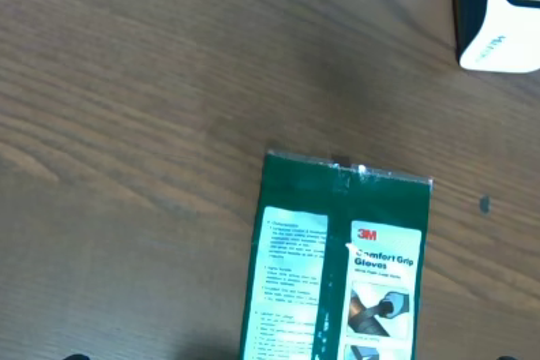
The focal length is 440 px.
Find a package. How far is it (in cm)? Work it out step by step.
Position in the image: (342, 216)
Endpoints: (245, 308), (416, 325)
Apparent size = √((416 - 245)² + (325 - 308)²) = 172 px
Physical size ≈ 13.6 cm
Distance = focal length · physical size / apparent size = 440 · 13.6 / 172 = 34.8 cm
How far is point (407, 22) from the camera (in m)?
0.397
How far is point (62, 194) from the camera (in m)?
0.321
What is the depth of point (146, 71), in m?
0.346
